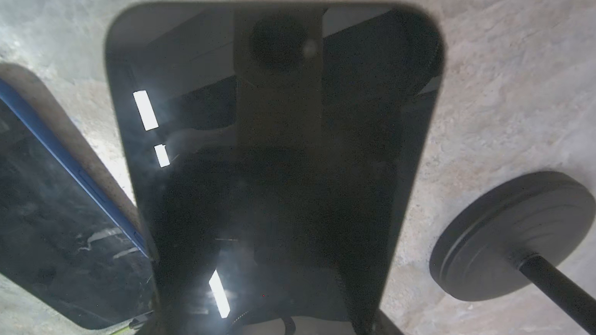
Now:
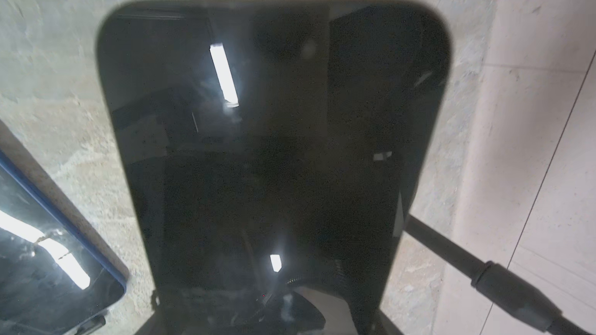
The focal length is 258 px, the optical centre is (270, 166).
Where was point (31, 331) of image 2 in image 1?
[90, 315]
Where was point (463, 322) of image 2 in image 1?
out of view
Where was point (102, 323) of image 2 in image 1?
hidden
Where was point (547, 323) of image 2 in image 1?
out of view
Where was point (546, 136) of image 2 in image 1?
out of view
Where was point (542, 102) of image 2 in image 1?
out of view
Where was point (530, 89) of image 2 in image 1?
out of view
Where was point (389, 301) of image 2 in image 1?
out of view
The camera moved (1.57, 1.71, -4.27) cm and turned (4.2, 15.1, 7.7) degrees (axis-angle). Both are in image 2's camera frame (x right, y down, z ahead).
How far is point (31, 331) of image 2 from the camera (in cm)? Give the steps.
Same point in image 1: (90, 315)
Lens distortion: small, but non-square pixels can throw off triangulation
Depth by eye ≈ 16.7 cm
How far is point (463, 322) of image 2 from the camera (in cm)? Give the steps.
Same point in image 1: out of view, so can't triangulate
Depth by eye ≈ 51.6 cm
